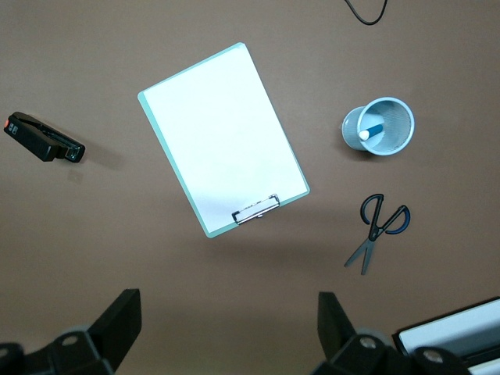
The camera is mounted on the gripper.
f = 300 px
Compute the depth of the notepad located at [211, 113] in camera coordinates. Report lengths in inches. 22.4in
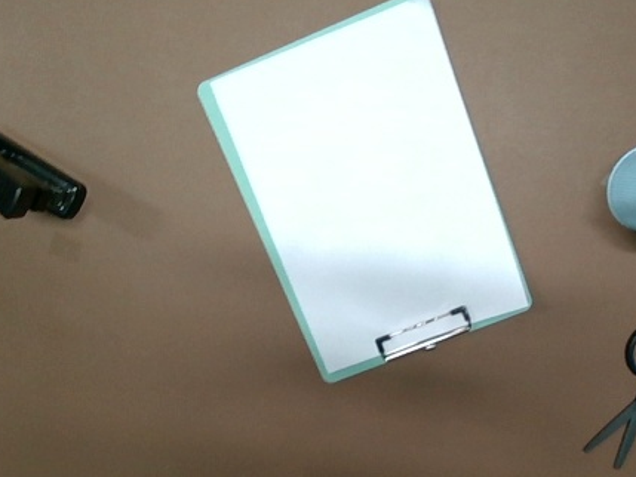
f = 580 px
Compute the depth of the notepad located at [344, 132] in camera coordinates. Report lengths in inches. 20.8in
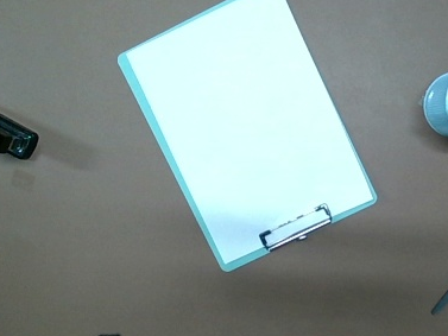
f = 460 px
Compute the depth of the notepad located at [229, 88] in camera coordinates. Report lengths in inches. 22.8in
